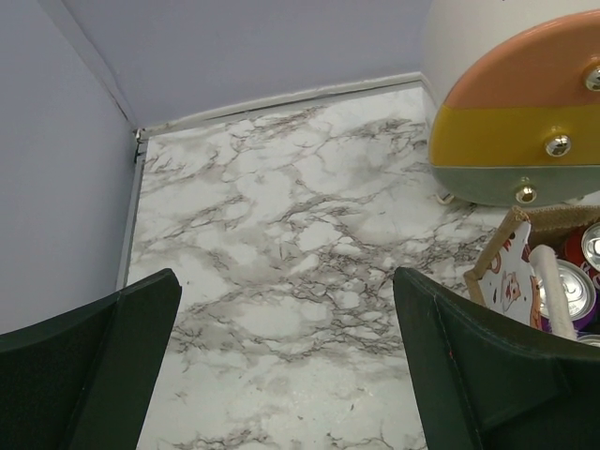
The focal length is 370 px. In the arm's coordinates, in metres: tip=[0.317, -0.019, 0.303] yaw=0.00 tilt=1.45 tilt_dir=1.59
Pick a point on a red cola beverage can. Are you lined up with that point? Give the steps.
Red cola beverage can: pixel (582, 246)
Spot straight below the gripper: (332, 392)
Error right in the image ≈ 0.229 m
Error up in the image ≈ 0.092 m
Image right, in the arm's axes = (cos(yaw), sin(yaw)) = (cos(0.00), sin(0.00)) = (1.000, 0.000)
Image up, in the arm's axes = (-sin(yaw), cos(yaw)) = (0.000, 1.000)
Move = error right × image right + error up × image up = 0.229 × (1.000, 0.000) + 0.092 × (0.000, 1.000) = (0.229, 0.092) m
New position = tip + move = (0.317, -0.019) + (0.229, 0.092) = (0.546, 0.073) m
Length of the move = √(0.229² + 0.092²) = 0.247 m
Lined up (within 0.02 m)? 0.247 ≥ 0.02, so no
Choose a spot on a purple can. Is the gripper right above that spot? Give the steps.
Purple can: pixel (577, 285)
Spot straight below the gripper: (332, 392)
Error right in the image ≈ 0.213 m
Error up in the image ≈ 0.057 m
Image right, in the arm's axes = (cos(yaw), sin(yaw)) = (cos(0.00), sin(0.00)) = (1.000, 0.000)
Image up, in the arm's axes = (-sin(yaw), cos(yaw)) = (0.000, 1.000)
Move = error right × image right + error up × image up = 0.213 × (1.000, 0.000) + 0.057 × (0.000, 1.000) = (0.213, 0.057) m
New position = tip + move = (0.317, -0.019) + (0.213, 0.057) = (0.530, 0.038) m
Length of the move = √(0.213² + 0.057²) = 0.220 m
Lined up (within 0.02 m)? 0.220 ≥ 0.02, so no
